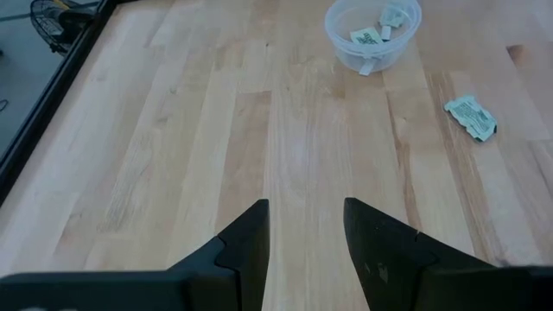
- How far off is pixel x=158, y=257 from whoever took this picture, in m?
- Roughly 0.280 m.
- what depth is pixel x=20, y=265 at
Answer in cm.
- Roughly 30.7 cm.
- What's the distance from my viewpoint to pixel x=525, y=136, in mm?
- Roughly 268 mm.
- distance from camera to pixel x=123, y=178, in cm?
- Roughly 34.0 cm.
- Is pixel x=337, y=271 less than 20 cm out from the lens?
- No.
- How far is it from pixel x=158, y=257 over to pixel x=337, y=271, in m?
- Roughly 0.176 m.
